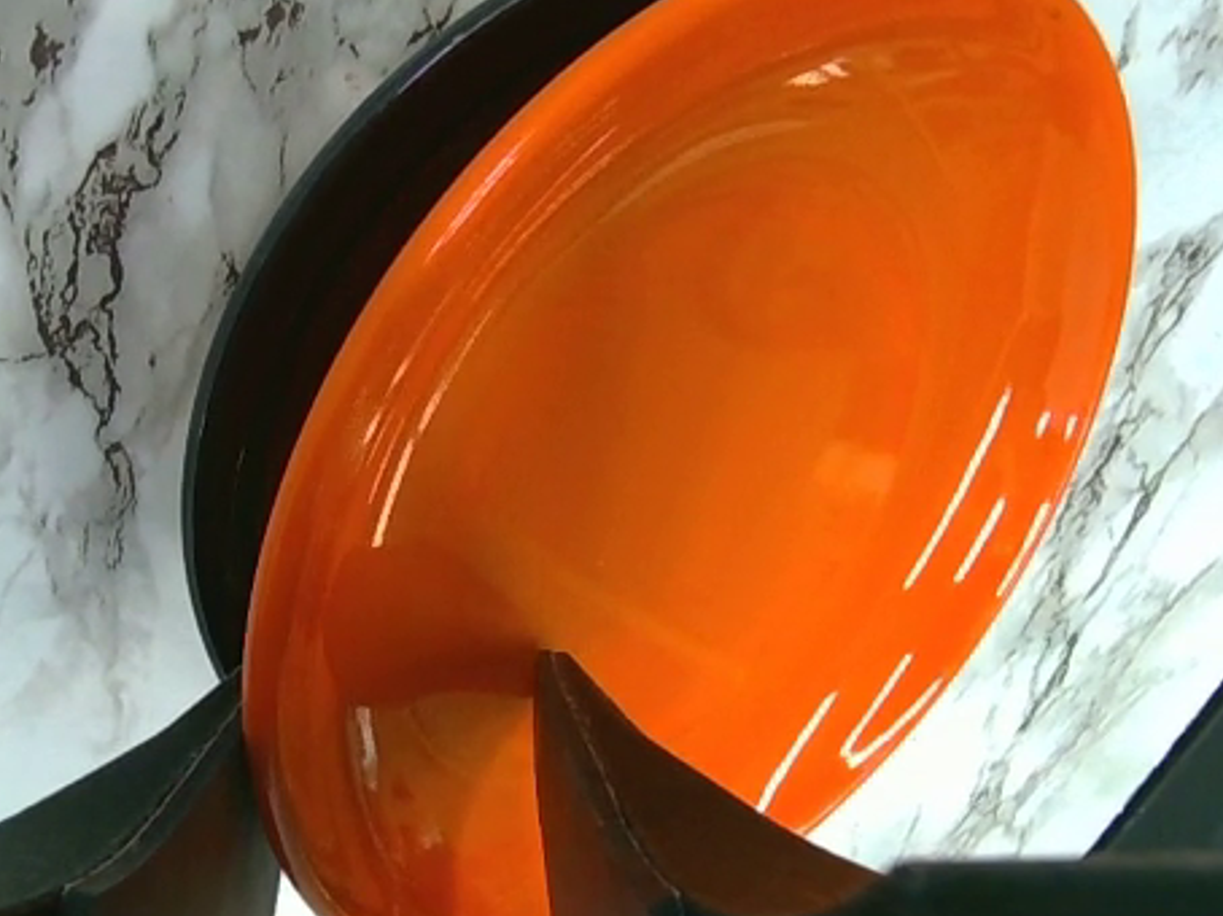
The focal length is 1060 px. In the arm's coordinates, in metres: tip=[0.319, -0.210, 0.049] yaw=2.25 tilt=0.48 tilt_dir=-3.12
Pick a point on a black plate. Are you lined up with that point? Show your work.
Black plate: pixel (378, 176)
Where the gripper would land: (414, 671)
Gap right in the image ≈ 0.003 m
Gap up in the image ≈ 0.063 m
Image right, in the arm's axes = (cos(yaw), sin(yaw)) = (cos(2.25), sin(2.25)) = (-0.628, 0.778)
Image up, in the arm's axes = (-sin(yaw), cos(yaw)) = (-0.778, -0.628)
Move = gap right × image right + gap up × image up = 0.003 × (-0.628, 0.778) + 0.063 × (-0.778, -0.628) = (-0.051, -0.037) m
Goal = tip + move = (0.319, -0.210) + (-0.051, -0.037) = (0.268, -0.247) m
Distance to move = √((-0.051)² + (-0.037)²) = 0.063 m
Lined up (within 0.02 m)? 0.063 ≥ 0.02, so no
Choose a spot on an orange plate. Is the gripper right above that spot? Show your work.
Orange plate: pixel (712, 397)
Where the gripper would land: (414, 671)
Gap right in the image ≈ 0.047 m
Gap up in the image ≈ 0.033 m
Image right, in the arm's axes = (cos(yaw), sin(yaw)) = (cos(2.25), sin(2.25)) = (-0.628, 0.778)
Image up, in the arm's axes = (-sin(yaw), cos(yaw)) = (-0.778, -0.628)
Move = gap right × image right + gap up × image up = 0.047 × (-0.628, 0.778) + 0.033 × (-0.778, -0.628) = (-0.055, 0.016) m
Goal = tip + move = (0.319, -0.210) + (-0.055, 0.016) = (0.264, -0.194) m
Distance to move = √((-0.055)² + 0.016²) = 0.057 m
Lined up (within 0.02 m)? 0.057 ≥ 0.02, so no
